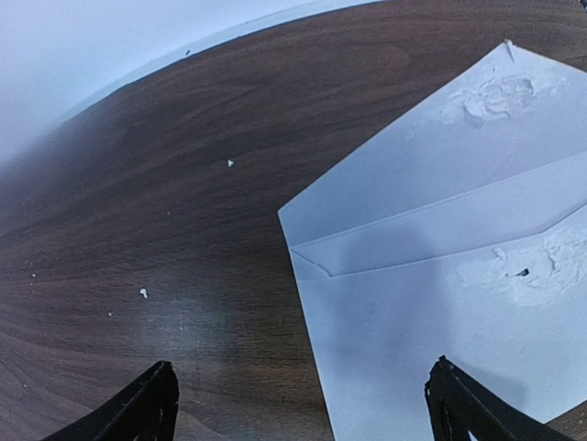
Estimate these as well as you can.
Input: Say whether the envelope located at (437, 243) is left of the gripper.
(A) No (B) Yes
Output: A
Input: How far to go forward till I'm level with the envelope located at (437, 243)?
(A) 44 millimetres (B) 24 millimetres
Output: A
